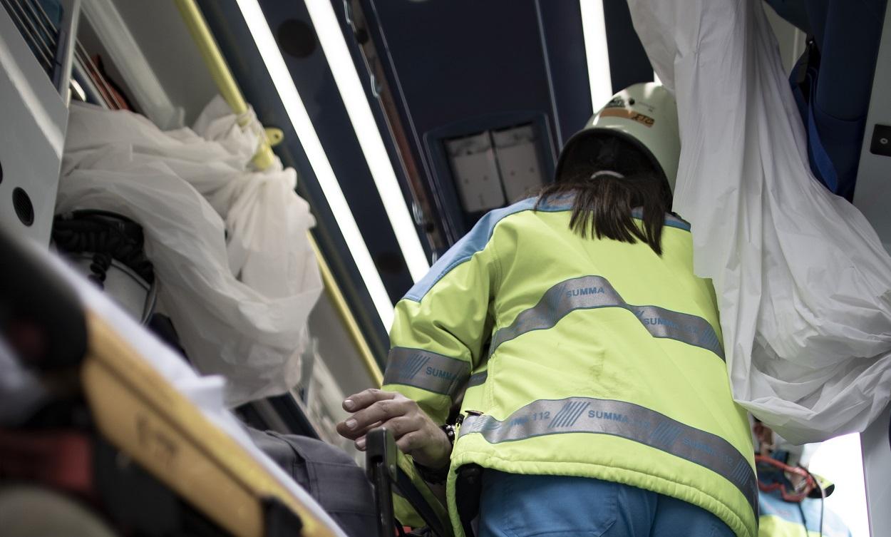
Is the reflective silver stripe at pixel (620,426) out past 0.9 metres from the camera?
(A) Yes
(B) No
(A) Yes

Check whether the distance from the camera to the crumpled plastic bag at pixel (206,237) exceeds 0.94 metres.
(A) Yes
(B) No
(A) Yes

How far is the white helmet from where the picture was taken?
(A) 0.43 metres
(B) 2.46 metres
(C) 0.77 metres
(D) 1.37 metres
(B) 2.46 metres

